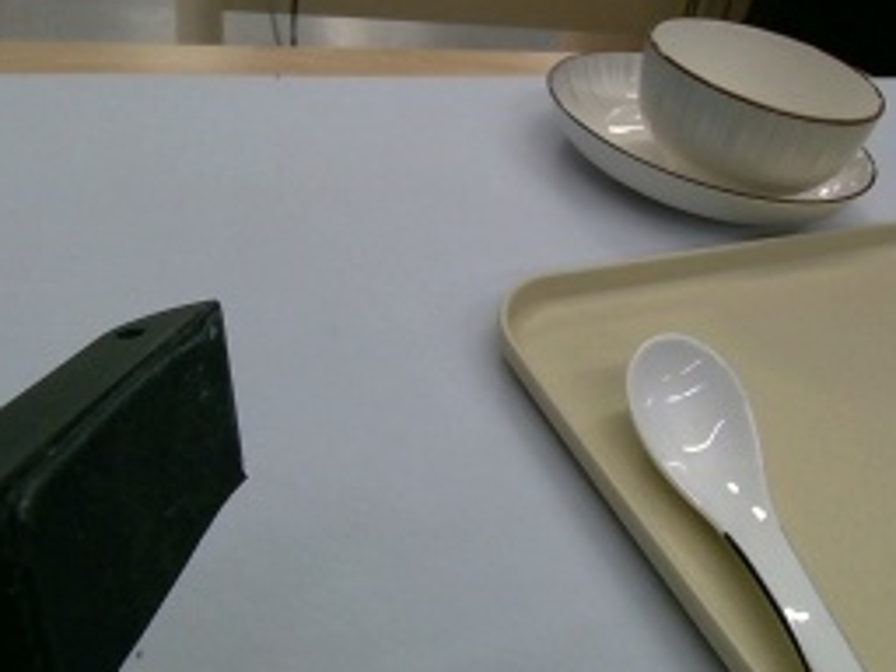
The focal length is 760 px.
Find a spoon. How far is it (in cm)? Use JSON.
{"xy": [687, 404], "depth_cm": 23.8}
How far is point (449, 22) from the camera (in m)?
1.63
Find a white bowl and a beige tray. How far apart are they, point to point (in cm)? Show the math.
White bowl: pixel (761, 110), depth ≈ 31.6 cm
Beige tray: pixel (855, 320), depth ≈ 31.8 cm
Gap in the image plane ≈ 9.7 cm
Depth gap = 31.8 - 31.6 = 0.2 cm
Distance = sqrt(gap in the image plane^2 + depth gap^2) = sqrt(9.7^2 + 0.2^2) = 9.7 cm
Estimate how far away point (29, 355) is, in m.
0.22
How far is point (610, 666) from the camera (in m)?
0.18
